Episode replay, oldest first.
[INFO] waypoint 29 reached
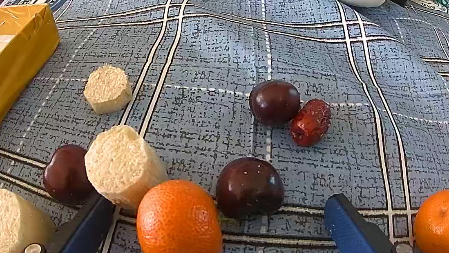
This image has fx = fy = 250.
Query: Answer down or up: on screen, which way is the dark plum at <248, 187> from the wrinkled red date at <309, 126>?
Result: Down
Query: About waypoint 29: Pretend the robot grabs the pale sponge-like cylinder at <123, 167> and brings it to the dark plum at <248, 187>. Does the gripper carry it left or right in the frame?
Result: Right
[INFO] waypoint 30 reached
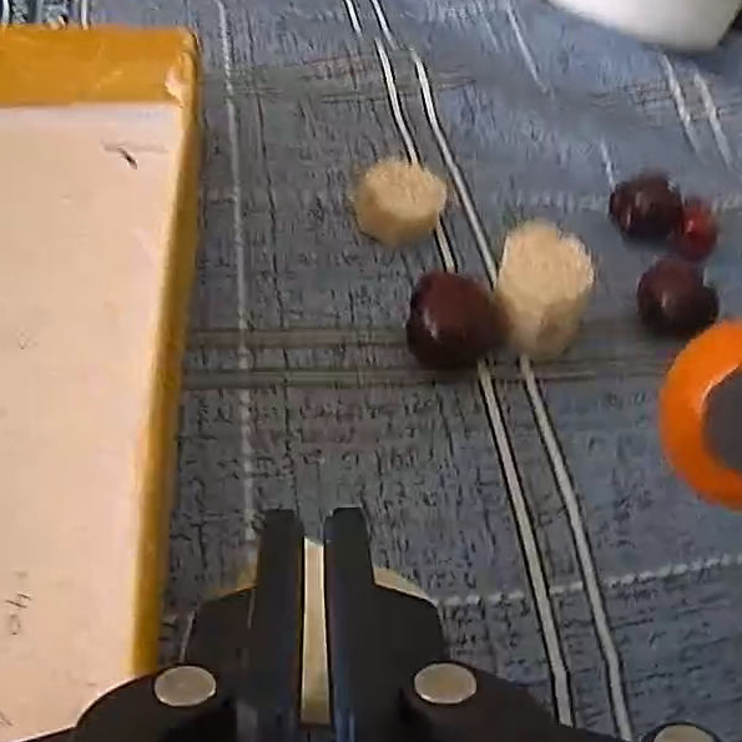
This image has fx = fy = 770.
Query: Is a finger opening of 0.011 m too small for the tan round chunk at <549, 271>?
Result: Yes
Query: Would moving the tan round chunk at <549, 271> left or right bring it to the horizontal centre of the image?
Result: Left
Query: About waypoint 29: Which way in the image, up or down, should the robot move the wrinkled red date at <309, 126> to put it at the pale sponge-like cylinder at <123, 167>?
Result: Down
